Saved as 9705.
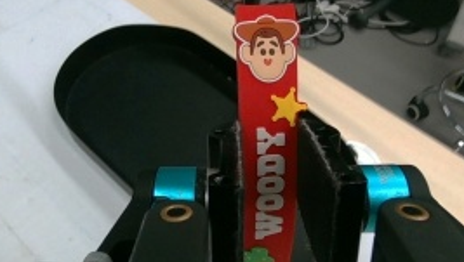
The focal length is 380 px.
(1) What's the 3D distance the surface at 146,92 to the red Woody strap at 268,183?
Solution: 29.1 cm.
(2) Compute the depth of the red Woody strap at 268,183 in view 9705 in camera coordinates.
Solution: 10.2 cm.
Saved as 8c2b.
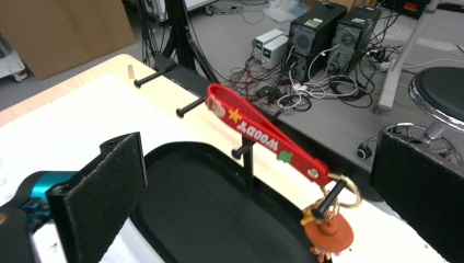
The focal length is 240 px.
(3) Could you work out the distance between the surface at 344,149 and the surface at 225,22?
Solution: 156.8 cm.
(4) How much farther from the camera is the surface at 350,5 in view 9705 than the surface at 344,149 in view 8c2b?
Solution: 31.2 cm.
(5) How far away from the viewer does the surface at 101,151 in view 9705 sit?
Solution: 32.8 cm.
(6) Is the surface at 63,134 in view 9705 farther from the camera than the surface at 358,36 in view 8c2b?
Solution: No.
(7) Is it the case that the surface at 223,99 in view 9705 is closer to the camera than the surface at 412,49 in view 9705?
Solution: Yes.
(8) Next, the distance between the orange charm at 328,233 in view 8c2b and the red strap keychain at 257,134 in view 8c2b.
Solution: 10.7 cm.
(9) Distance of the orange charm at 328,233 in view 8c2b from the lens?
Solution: 19.5 cm.
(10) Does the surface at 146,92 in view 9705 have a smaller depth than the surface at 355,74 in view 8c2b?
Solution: Yes.
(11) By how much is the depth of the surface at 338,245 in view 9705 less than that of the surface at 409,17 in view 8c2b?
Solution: 202.0 cm.
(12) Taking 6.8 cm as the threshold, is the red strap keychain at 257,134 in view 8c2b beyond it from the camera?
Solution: Yes.
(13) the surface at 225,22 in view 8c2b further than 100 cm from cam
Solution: Yes.
